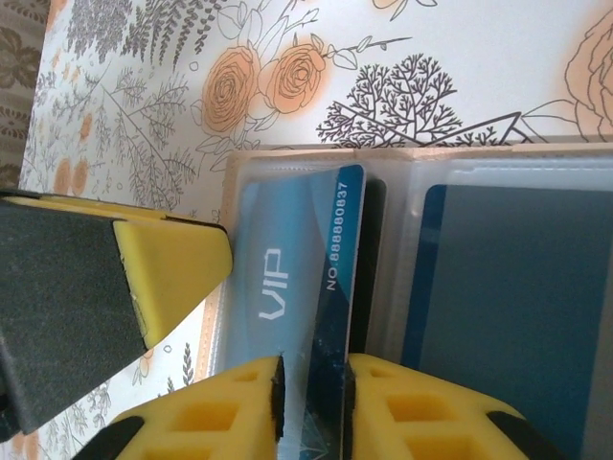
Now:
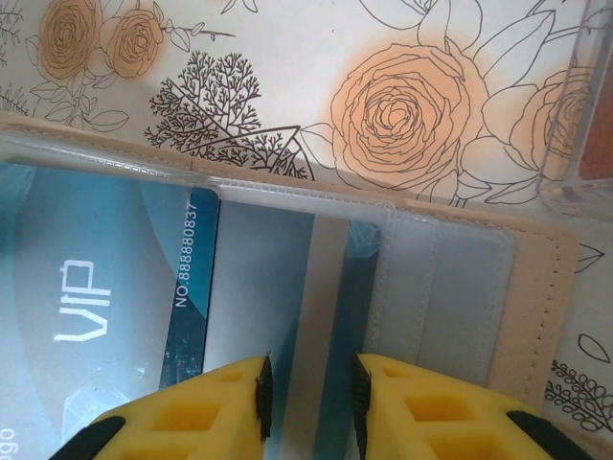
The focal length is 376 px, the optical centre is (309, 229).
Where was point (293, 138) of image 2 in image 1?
[512, 128]
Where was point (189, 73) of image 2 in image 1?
[359, 90]
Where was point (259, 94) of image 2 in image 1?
[453, 90]
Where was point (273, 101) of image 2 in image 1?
[474, 92]
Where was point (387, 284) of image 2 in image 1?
out of view
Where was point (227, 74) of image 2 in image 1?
[407, 79]
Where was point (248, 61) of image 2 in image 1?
[433, 58]
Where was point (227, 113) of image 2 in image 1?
[413, 120]
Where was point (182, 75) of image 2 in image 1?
[351, 94]
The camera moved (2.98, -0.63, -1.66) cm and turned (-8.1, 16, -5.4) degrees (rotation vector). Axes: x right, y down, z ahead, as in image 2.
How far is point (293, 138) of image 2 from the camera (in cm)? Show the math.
In image 1: (512, 128)
Lens distortion: small
Corrected for the turn = (512, 128) rotated by (8.1, -16, 5.4) degrees = (407, 96)
Parallax in x = 407 - 293 = 114 px
Pixels from centre = 407 - 309 = 98 px
Depth = (focal length · move right - pixels from centre · move ahead) / parallax = (376 · 2.98 - 98 · (-1.66)) / 114 = (1120.48 - (-162.68)) / 114 = 1283.16 / 114 = 11.3 cm
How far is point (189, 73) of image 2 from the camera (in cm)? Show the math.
In image 1: (359, 90)
Lens distortion: small
Corrected for the turn = (359, 90) rotated by (8.1, -16, 5.4) degrees = (269, 27)
Parallax in x = 269 - 189 = 80 px
Pixels from centre = 269 - 309 = -40 px
Depth = (focal length · move right - pixels from centre · move ahead) / parallax = (376 · 2.98 - (-40) · (-1.66)) / 80 = (1120.48 - 66.4) / 80 = 1054.08 / 80 = 13.2 cm
